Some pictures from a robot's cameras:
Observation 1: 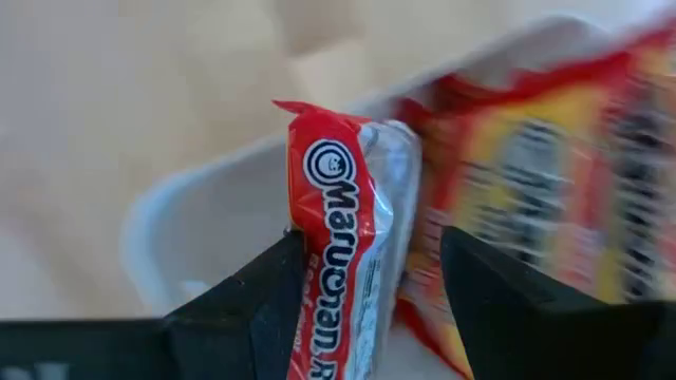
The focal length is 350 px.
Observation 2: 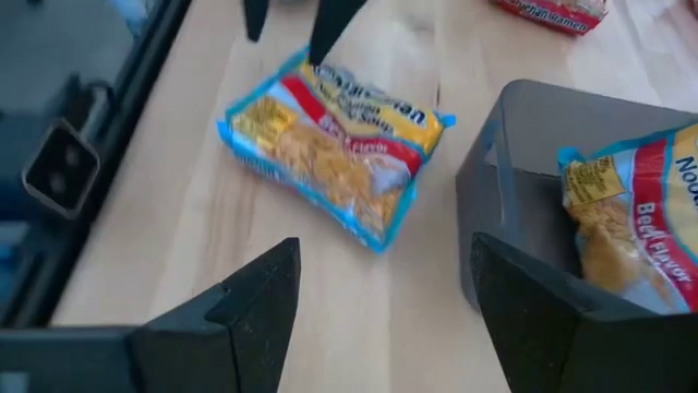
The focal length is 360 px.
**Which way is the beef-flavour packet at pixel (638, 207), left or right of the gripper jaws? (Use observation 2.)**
right

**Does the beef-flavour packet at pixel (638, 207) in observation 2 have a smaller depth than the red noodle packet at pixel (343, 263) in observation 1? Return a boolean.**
false

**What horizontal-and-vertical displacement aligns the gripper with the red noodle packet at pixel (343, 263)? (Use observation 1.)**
left by 9mm and down by 0mm

